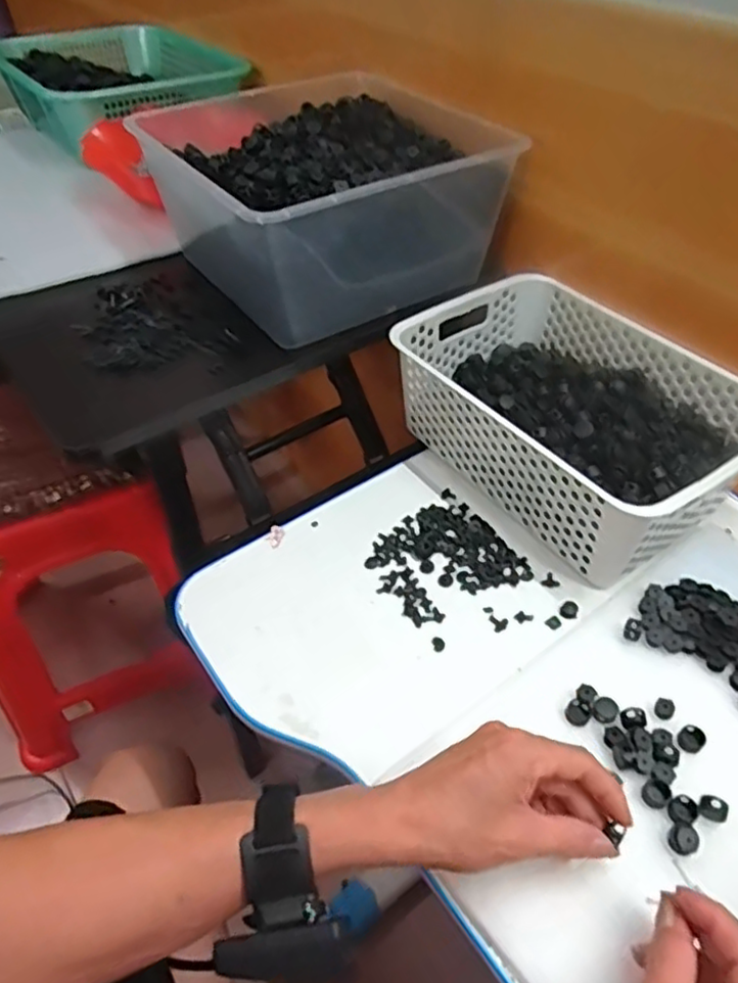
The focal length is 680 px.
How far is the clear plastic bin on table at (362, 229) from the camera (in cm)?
71.2
